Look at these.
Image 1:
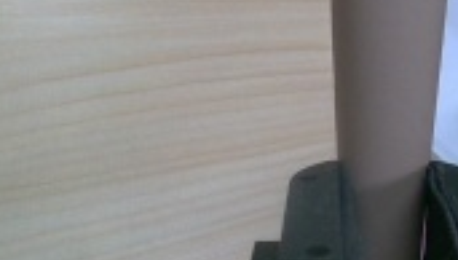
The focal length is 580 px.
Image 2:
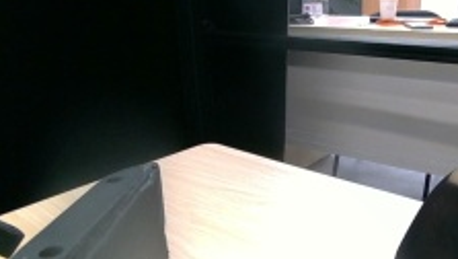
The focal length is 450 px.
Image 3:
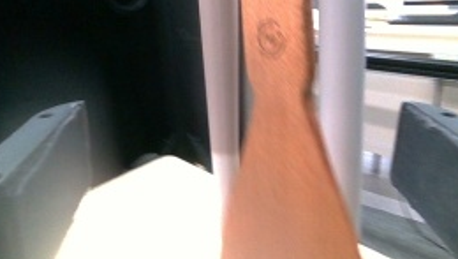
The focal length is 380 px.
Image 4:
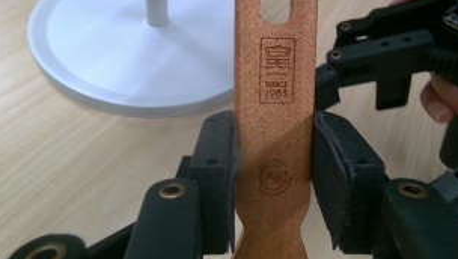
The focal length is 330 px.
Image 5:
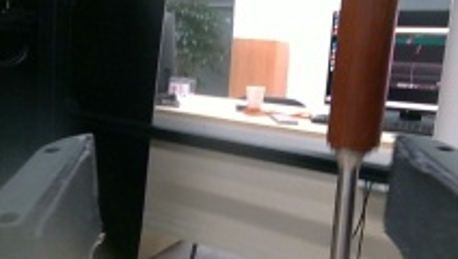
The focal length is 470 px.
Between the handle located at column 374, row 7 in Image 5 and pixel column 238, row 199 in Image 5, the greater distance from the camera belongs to pixel column 238, row 199 in Image 5.
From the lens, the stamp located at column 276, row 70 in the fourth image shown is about 3.5 in away.
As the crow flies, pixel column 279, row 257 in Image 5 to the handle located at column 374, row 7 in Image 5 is 59.2 in.
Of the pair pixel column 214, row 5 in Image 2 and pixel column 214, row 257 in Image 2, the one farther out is pixel column 214, row 5 in Image 2.
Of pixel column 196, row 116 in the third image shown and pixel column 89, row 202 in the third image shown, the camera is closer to pixel column 89, row 202 in the third image shown.
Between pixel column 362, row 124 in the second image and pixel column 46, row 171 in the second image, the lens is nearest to pixel column 46, row 171 in the second image.
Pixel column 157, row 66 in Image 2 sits 63.0 in from the camera.
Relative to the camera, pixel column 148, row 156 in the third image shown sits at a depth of 67.1 in.
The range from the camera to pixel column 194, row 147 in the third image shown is 64.3 in.
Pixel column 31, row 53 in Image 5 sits 57.0 in from the camera.
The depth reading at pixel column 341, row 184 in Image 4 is 2.9 in.
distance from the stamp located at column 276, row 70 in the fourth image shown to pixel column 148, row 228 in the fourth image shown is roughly 2.1 in
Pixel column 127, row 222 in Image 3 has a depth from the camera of 23.7 in.
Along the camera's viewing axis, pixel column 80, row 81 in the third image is 55.5 in out.
